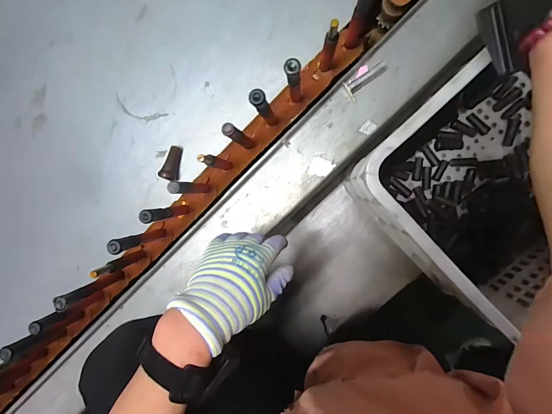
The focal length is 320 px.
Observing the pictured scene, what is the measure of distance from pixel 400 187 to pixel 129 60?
564 millimetres

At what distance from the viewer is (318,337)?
2.417 feet

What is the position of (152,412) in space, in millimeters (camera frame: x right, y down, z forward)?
(-110, 182, 277)

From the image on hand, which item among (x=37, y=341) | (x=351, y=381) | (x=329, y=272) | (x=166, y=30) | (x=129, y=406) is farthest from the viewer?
(x=329, y=272)

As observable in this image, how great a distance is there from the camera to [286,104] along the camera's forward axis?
1.612 ft

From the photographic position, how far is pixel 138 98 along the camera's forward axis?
542 mm

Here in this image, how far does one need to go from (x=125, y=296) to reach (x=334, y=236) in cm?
43.3

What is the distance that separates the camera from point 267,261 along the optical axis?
35.9cm

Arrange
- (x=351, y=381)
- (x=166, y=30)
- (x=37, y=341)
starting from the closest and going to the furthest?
(x=351, y=381)
(x=37, y=341)
(x=166, y=30)

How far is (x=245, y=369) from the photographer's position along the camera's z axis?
2.359ft

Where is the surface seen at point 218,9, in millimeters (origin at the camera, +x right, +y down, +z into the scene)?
(-94, -322, 512)

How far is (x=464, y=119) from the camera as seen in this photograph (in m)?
0.641

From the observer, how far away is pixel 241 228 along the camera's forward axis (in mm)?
531

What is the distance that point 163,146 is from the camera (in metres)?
0.538

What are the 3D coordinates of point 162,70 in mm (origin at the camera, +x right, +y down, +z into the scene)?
(-194, -233, 532)

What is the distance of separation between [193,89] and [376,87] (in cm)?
29.8

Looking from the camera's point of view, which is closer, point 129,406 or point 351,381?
point 129,406

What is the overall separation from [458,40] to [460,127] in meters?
0.216

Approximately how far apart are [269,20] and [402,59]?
0.724 ft

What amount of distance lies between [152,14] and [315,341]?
73.9 centimetres

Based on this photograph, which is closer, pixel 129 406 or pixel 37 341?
pixel 129 406

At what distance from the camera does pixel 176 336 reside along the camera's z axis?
28.6 centimetres
